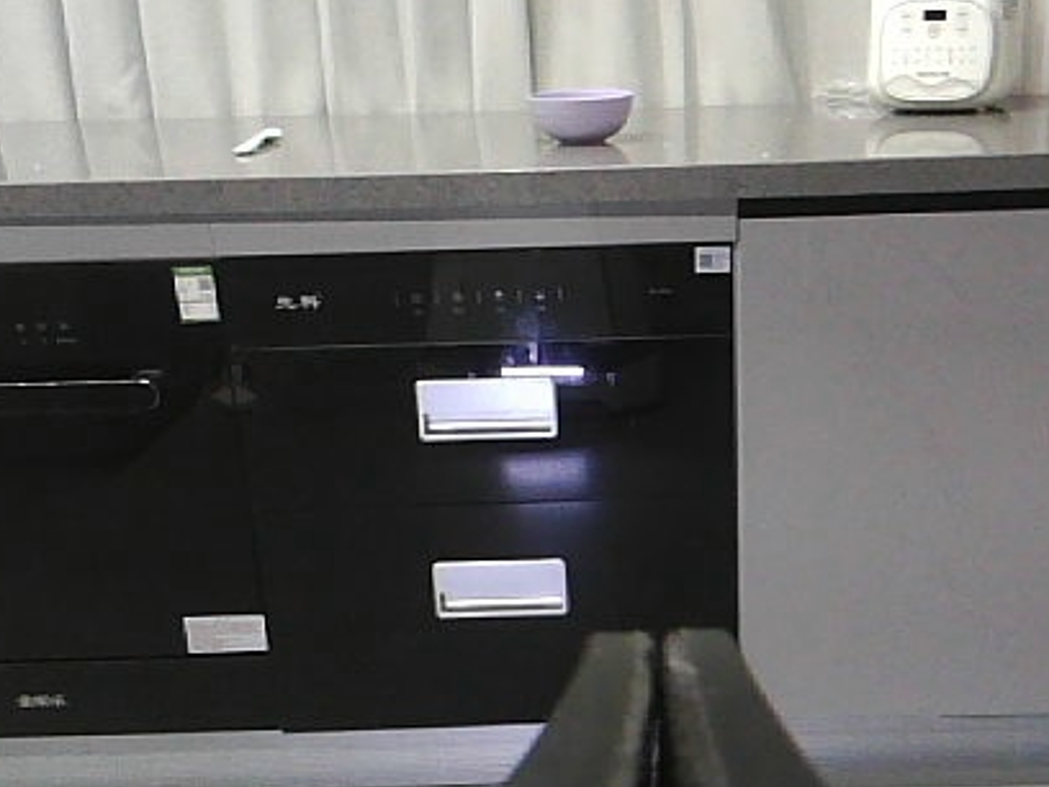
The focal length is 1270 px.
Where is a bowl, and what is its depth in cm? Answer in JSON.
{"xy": [579, 114], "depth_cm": 152.8}
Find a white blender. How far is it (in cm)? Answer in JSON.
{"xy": [947, 42], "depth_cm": 168.7}
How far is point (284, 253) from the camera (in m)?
1.428
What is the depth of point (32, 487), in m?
1.521
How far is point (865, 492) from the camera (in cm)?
148.7
